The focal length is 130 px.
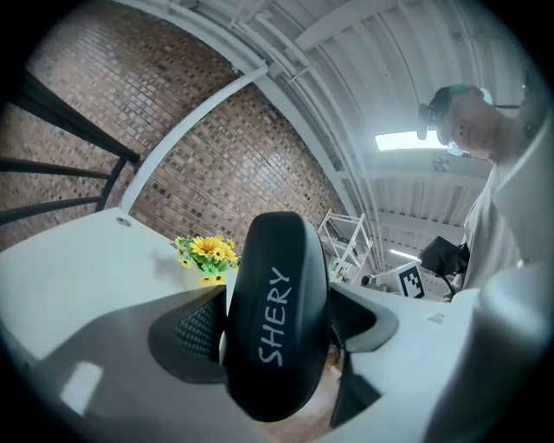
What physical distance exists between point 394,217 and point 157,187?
402.6 cm

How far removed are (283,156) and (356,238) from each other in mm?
1816

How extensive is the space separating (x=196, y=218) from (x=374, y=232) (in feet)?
12.334

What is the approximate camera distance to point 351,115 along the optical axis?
1373 millimetres

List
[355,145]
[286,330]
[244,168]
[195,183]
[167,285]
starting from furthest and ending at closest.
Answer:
[355,145], [244,168], [195,183], [167,285], [286,330]

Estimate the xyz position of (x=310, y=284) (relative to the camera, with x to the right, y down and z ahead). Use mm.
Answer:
(20, 38, 72)

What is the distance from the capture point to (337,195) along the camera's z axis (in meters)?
2.260

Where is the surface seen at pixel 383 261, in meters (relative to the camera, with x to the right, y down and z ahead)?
(4.121, 1.604, 4.133)

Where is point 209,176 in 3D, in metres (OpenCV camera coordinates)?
(-0.618, -0.412, 1.094)

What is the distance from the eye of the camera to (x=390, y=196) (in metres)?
2.173

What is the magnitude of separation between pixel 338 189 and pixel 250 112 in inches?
73.35

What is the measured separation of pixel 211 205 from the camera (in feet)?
3.789

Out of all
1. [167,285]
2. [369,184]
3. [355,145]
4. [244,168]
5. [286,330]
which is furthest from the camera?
[369,184]

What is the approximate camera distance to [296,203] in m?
1.734

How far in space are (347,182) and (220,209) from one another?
7.612 feet

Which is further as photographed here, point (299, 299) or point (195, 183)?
point (195, 183)

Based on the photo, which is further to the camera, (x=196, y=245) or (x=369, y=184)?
(x=369, y=184)

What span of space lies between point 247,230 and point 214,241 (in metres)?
1.043

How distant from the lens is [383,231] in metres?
3.363

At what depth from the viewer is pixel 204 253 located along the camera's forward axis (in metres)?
0.314

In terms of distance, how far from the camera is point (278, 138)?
139.5 centimetres

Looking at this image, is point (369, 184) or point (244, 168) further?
point (369, 184)

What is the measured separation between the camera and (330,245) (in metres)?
1.914
